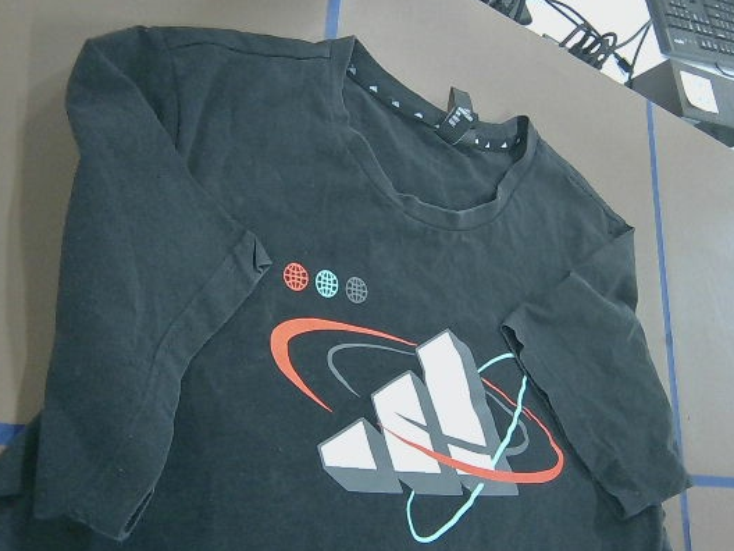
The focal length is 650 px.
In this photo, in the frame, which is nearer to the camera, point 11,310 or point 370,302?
point 11,310

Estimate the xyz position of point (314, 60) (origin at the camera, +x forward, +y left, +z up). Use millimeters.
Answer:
(447, 36, 147)

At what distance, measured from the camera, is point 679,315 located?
2.141 feet

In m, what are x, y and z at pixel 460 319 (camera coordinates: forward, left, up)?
(0.475, -0.069, -0.032)

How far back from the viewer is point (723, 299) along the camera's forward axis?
0.711 meters

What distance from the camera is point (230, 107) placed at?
40.4 centimetres

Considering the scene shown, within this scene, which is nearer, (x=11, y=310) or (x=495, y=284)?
(x=11, y=310)

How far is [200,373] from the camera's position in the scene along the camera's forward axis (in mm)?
355

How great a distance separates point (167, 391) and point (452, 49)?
1.216 feet

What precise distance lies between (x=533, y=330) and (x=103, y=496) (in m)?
0.339

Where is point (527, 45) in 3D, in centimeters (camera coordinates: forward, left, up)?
(60.8, -14.9, 21.4)

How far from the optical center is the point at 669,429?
0.537 metres

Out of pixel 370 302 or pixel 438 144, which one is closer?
pixel 370 302

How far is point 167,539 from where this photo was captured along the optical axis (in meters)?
0.323

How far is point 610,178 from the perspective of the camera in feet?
2.094

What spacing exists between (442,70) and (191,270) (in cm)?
28.7

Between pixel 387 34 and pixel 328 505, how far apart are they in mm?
348

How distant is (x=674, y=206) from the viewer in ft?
2.285

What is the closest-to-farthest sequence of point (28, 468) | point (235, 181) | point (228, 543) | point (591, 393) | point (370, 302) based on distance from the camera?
point (28, 468)
point (228, 543)
point (235, 181)
point (370, 302)
point (591, 393)

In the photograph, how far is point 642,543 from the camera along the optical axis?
20.54 inches

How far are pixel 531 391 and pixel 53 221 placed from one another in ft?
1.160

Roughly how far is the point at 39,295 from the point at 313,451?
17.3 cm

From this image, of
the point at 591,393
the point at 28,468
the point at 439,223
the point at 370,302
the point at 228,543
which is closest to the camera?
the point at 28,468
